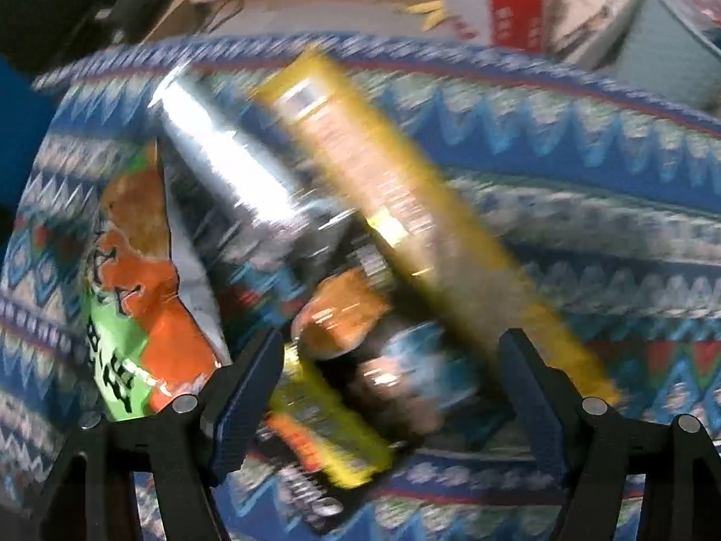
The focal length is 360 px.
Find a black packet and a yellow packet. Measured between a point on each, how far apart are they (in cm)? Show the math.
Black packet: pixel (360, 389), depth ≈ 12.4 cm
Yellow packet: pixel (406, 214), depth ≈ 13.1 cm
Gap in the image plane ≈ 6.6 cm
Depth gap = 13.1 - 12.4 = 0.7 cm
Total distance = sqrt(gap in the image plane^2 + depth gap^2) = sqrt(6.6^2 + 0.7^2) = 6.6 cm
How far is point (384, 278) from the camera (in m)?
0.136
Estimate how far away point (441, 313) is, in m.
0.129
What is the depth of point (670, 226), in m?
0.147
